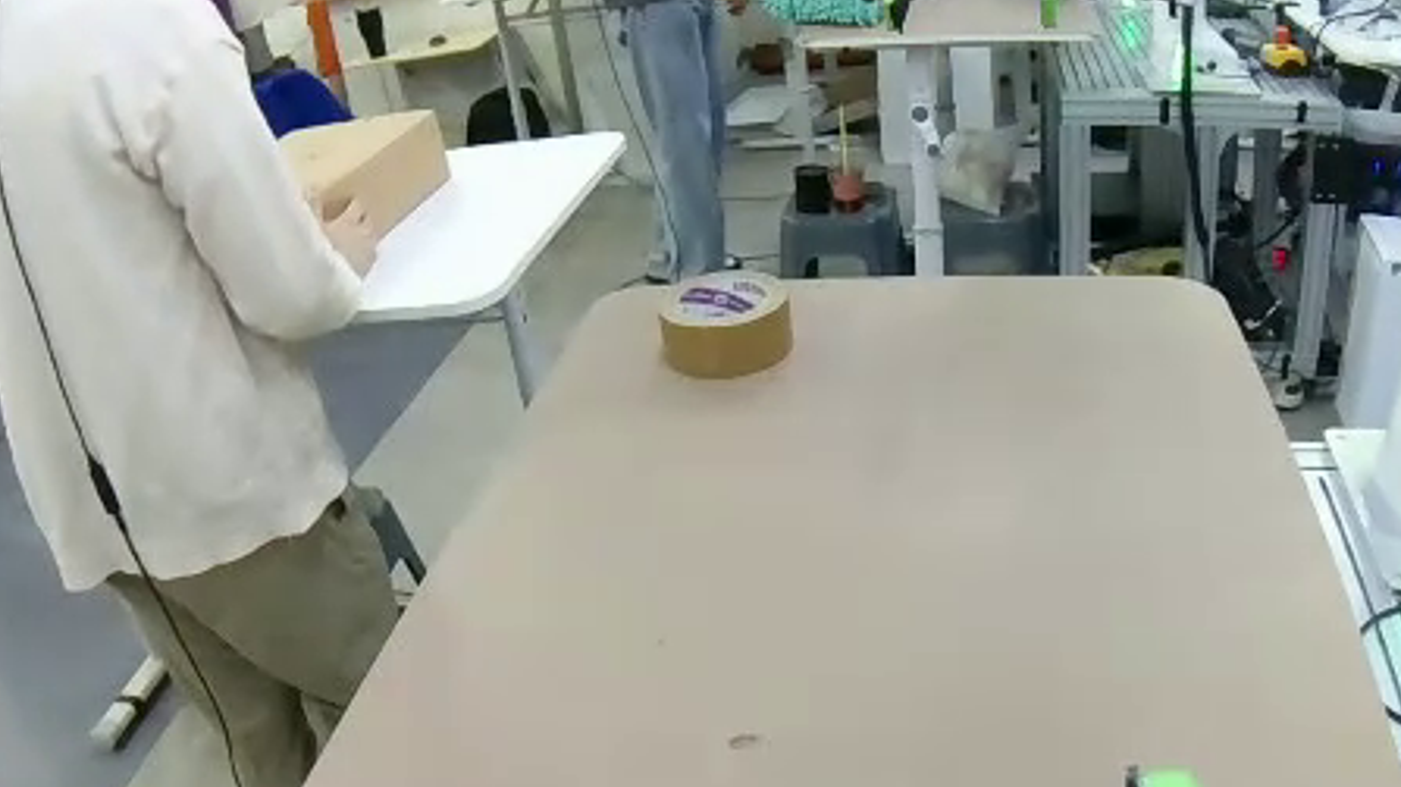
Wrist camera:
the tape real width - 110 millimetres.
the cardboard box depth - 1355 millimetres.
